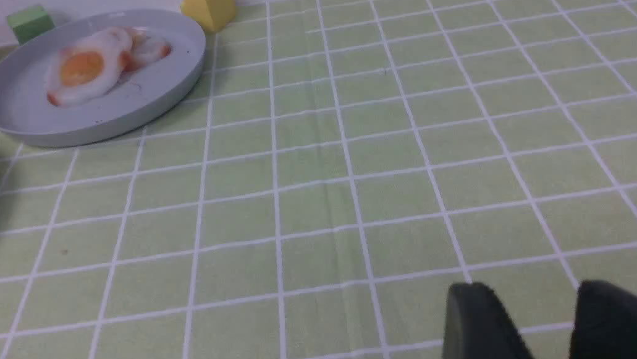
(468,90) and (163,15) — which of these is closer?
(468,90)

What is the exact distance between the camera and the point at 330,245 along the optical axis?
31.4 cm

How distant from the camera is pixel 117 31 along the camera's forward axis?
49.8 centimetres

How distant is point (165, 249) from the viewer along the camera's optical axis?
328 millimetres

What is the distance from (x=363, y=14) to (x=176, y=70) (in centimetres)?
17.5

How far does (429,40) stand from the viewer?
46.3cm

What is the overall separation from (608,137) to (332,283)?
0.643 feet

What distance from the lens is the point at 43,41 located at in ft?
1.691

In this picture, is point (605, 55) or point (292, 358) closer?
point (292, 358)

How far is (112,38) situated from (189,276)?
0.273 m

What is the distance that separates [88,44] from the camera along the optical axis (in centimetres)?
49.5

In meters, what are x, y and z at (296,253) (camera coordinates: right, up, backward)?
(-0.012, -0.041, -0.312)

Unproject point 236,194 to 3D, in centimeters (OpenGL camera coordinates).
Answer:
(-5.2, -1.0, -35.5)

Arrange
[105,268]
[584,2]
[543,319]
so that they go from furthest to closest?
[584,2] > [105,268] > [543,319]

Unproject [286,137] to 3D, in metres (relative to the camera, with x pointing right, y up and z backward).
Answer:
(-0.023, 0.030, -0.393)

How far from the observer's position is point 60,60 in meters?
0.494

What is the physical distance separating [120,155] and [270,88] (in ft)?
0.407

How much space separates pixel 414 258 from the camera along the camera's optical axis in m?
0.299

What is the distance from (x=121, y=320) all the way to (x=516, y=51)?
1.112ft

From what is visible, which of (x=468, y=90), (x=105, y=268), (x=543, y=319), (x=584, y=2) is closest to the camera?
(x=543, y=319)

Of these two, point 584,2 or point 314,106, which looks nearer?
point 314,106

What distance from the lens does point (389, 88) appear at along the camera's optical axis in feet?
1.377

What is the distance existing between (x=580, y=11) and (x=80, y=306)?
0.431m
